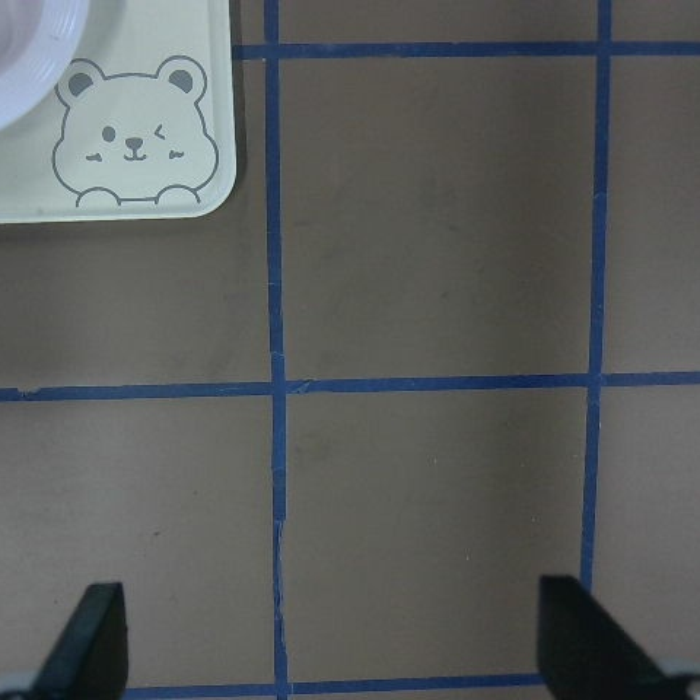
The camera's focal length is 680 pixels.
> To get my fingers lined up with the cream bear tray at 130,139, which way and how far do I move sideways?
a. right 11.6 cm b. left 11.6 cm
b
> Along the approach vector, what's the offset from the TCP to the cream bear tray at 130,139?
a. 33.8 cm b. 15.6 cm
a
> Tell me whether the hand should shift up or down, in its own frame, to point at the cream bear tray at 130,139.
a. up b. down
a
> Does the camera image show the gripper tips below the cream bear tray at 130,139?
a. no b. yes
b
